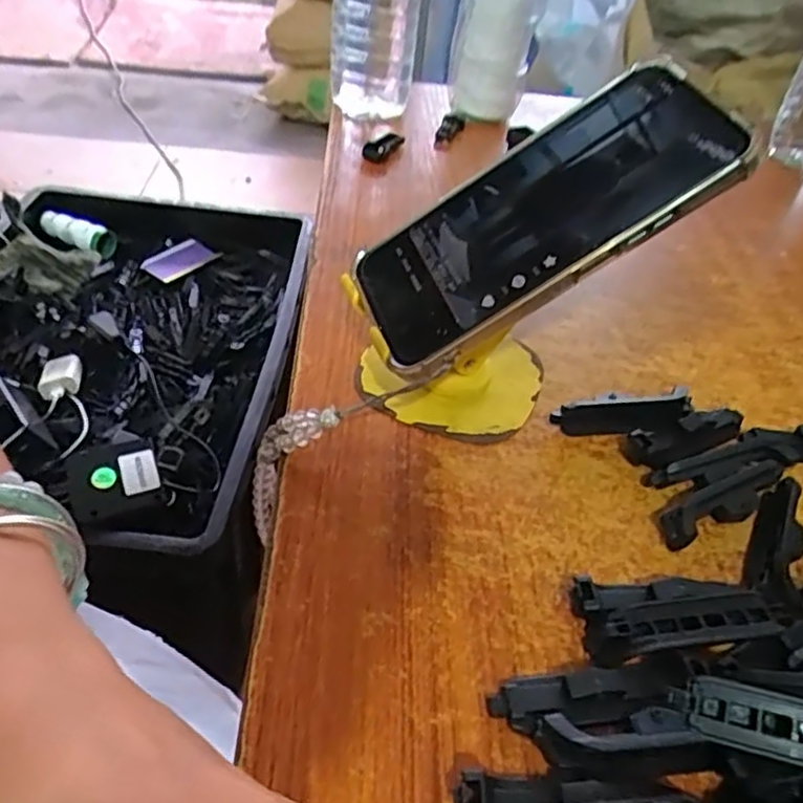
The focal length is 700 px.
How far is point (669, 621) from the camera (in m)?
0.259
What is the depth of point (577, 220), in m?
0.298
